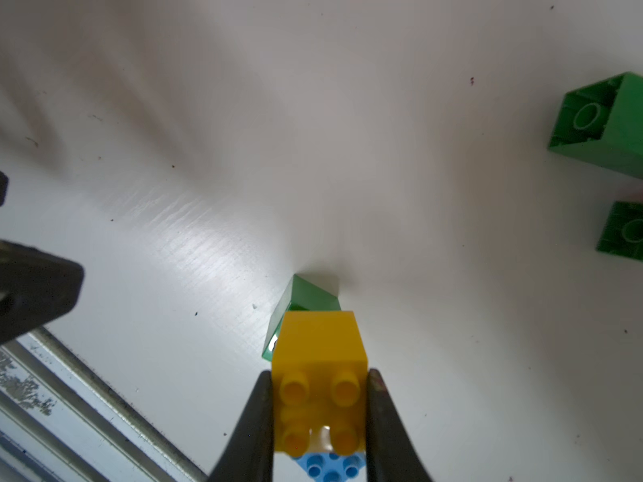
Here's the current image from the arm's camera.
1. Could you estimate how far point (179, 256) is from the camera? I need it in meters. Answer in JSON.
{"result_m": 0.153}
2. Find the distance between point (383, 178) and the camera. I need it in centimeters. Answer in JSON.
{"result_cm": 16.0}
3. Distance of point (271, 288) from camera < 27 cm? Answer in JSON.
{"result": true}
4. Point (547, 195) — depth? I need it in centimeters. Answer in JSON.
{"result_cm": 17.4}
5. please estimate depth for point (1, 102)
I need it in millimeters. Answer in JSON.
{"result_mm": 130}
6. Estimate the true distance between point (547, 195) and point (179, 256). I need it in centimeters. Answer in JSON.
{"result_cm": 22.9}
